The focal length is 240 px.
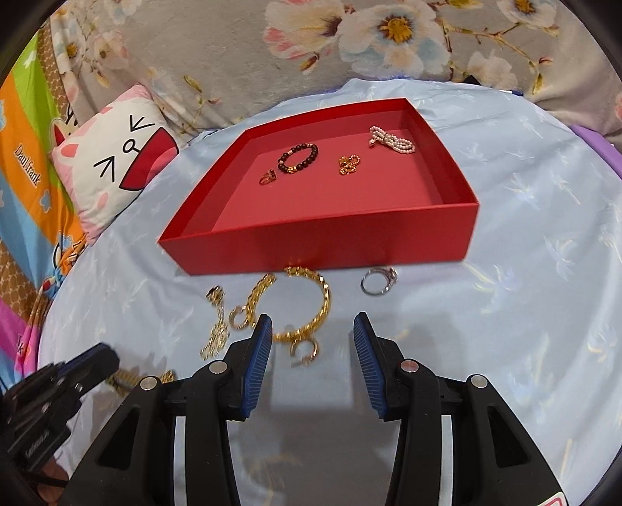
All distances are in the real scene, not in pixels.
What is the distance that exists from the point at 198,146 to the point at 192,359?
50.1 centimetres

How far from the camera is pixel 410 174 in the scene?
0.718ft

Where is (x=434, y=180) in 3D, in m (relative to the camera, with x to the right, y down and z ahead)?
(0.116, -0.079, 0.201)

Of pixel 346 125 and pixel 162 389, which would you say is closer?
pixel 162 389

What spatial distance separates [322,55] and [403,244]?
18.62 inches

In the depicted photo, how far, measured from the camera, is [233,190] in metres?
0.29

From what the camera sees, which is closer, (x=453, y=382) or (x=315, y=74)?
(x=453, y=382)

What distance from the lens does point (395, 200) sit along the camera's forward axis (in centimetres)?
20.2

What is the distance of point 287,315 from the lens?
0.16 m

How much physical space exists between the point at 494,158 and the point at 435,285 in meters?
0.21

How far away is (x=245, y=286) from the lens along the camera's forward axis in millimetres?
186

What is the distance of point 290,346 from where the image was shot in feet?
0.47

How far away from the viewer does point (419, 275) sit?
0.492 ft

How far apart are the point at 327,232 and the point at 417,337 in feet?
0.27

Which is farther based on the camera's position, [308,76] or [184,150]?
[184,150]

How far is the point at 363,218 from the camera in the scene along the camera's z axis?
13.1cm

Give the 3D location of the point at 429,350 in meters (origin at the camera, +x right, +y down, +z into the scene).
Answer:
(0.066, 0.050, 0.118)

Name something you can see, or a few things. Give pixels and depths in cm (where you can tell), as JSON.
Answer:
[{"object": "dark bead bracelet", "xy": [298, 158]}, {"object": "gold bangle", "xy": [311, 307]}, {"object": "red box", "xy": [319, 245], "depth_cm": 15.4}, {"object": "pearl strand", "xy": [393, 141]}, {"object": "silver ring", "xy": [377, 281]}]
